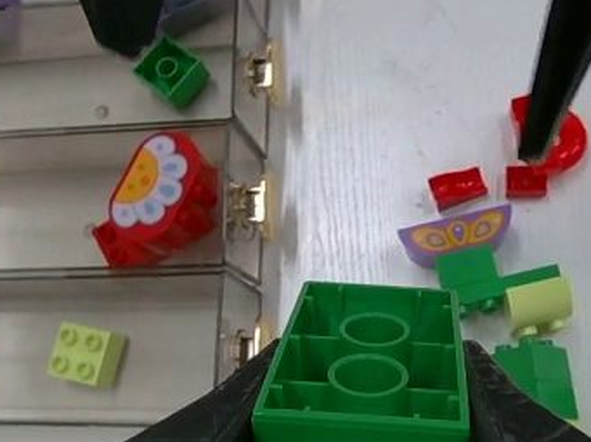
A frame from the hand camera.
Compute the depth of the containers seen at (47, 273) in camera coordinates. Roughly 377 millimeters.
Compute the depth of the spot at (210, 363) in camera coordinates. Roughly 404 millimeters.
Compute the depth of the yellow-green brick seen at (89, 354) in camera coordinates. Roughly 402 millimeters.
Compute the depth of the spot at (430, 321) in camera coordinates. Roughly 132 millimeters.
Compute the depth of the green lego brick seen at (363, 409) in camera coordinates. Roughly 103 millimeters.
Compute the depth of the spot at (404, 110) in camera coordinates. Roughly 419 millimeters.
